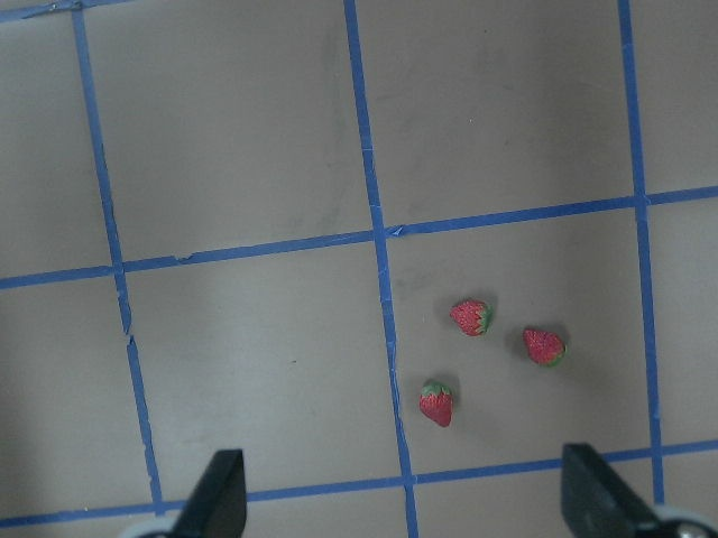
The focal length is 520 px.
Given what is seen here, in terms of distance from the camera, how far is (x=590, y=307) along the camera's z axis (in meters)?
0.477

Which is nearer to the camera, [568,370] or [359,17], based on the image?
[359,17]

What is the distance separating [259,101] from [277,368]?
244mm

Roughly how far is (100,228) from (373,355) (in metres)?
0.278

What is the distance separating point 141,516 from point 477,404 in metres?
0.344

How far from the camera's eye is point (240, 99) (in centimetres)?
46.4

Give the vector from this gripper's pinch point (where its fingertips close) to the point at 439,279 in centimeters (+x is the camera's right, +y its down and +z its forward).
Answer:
(6.0, -4.9, 31.7)

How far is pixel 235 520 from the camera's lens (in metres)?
0.134

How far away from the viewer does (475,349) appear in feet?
1.588

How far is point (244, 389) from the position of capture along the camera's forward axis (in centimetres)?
49.2

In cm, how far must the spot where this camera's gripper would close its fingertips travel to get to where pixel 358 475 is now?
36.6

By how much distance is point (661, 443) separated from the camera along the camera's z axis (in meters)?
0.489

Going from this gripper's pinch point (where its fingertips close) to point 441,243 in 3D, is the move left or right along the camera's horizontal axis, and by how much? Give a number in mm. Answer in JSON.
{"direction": "right", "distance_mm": 61}

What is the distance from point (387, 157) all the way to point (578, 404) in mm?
290

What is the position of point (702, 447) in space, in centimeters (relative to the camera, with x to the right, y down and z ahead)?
(32.2, 16.7, 48.8)

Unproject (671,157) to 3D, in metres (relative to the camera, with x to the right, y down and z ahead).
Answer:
(0.275, -0.100, 0.460)

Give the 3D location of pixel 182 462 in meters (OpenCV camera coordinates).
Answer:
(-0.172, 0.185, 0.501)

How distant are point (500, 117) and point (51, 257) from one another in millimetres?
430

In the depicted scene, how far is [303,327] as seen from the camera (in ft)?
1.590

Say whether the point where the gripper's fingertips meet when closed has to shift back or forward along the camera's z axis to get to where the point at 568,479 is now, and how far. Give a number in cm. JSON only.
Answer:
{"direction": "back", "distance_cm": 1.9}

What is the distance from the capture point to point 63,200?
0.477 meters

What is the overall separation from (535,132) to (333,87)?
0.601 ft

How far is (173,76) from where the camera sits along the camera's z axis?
46.3 cm
